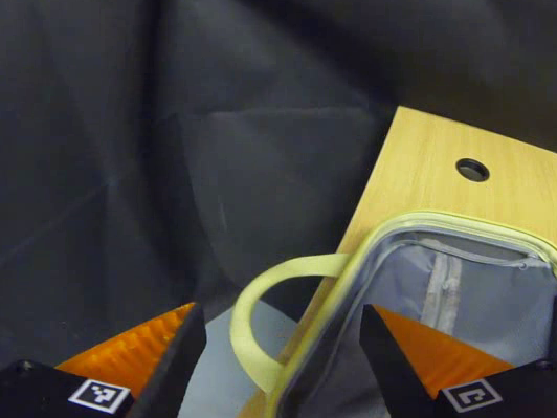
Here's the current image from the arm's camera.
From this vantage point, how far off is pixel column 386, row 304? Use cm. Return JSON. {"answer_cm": 30.2}
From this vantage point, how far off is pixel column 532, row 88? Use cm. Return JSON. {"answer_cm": 41.2}
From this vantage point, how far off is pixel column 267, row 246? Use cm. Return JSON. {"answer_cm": 86.6}
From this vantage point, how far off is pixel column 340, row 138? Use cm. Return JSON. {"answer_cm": 66.6}
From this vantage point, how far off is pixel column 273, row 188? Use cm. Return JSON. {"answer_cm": 74.8}
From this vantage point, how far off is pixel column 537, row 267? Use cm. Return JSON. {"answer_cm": 28.8}
